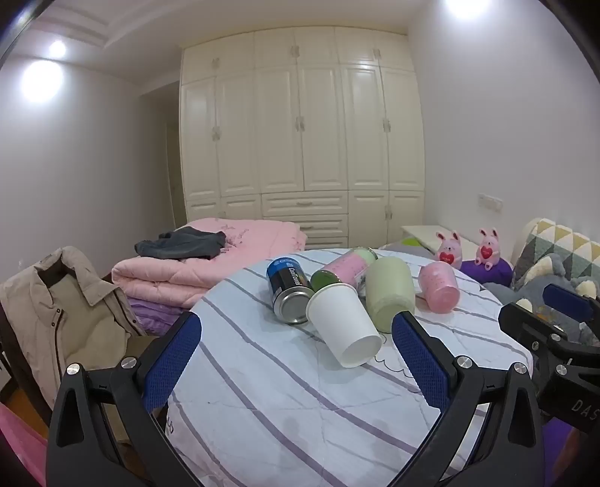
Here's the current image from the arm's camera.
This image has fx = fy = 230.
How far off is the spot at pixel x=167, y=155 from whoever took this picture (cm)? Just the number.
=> 319
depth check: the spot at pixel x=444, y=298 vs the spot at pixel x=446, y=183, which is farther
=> spot at pixel x=446, y=183
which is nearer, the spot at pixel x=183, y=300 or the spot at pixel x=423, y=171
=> spot at pixel x=183, y=300
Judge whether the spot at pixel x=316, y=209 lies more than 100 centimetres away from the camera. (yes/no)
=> Yes.
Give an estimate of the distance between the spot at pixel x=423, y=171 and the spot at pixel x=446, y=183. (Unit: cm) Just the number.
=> 40
